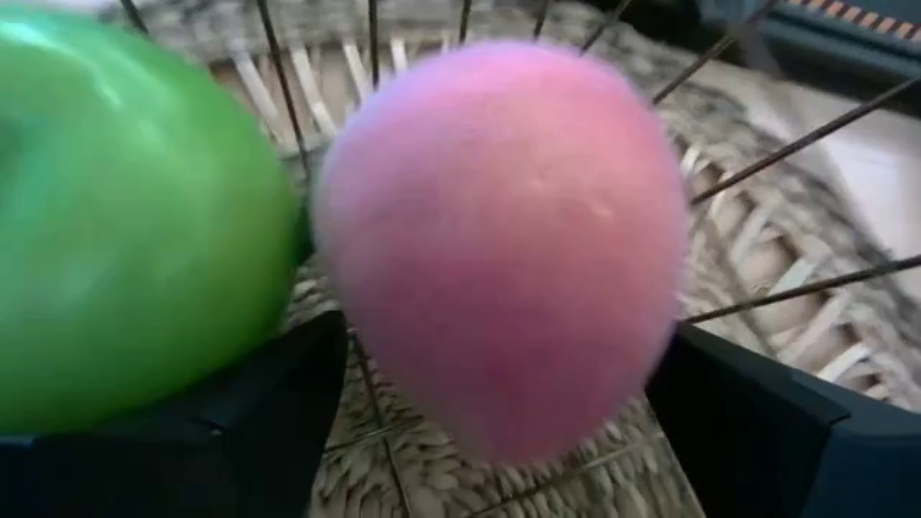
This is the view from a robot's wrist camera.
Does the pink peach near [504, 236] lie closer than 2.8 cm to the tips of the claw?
No.

